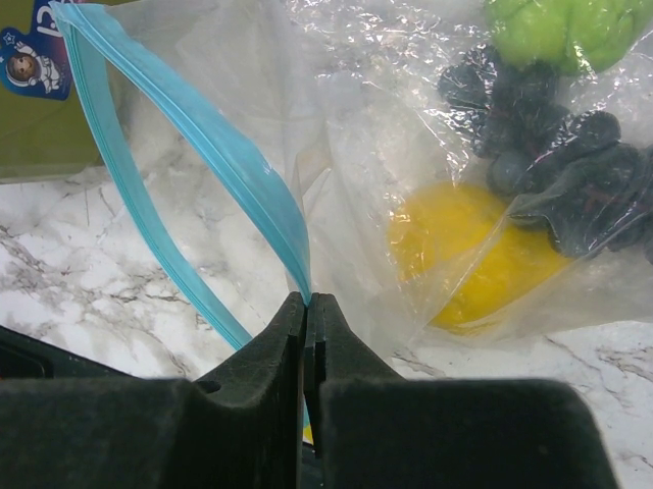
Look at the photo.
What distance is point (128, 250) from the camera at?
Close to 353 mm.
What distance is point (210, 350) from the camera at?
Close to 334 mm.
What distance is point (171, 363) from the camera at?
Close to 353 mm.
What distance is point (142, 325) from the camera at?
Close to 360 mm.
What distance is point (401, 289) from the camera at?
Close to 243 mm.
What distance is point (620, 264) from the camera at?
Close to 203 mm.
